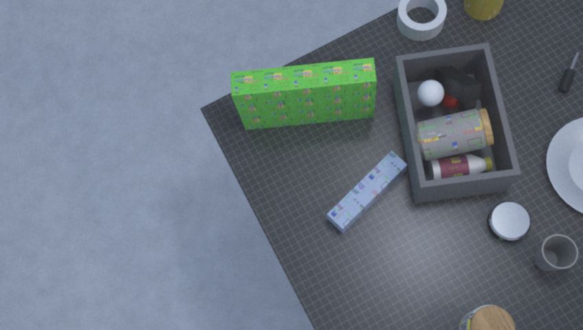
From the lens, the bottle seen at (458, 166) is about 1.32 metres away.
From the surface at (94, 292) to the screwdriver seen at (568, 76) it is 1.74 metres.
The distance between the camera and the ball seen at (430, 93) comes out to 1.32 metres.
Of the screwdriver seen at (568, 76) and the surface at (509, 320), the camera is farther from the screwdriver seen at (568, 76).
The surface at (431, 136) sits 1.26 metres from the camera.
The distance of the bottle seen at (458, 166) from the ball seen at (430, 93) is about 0.17 metres.
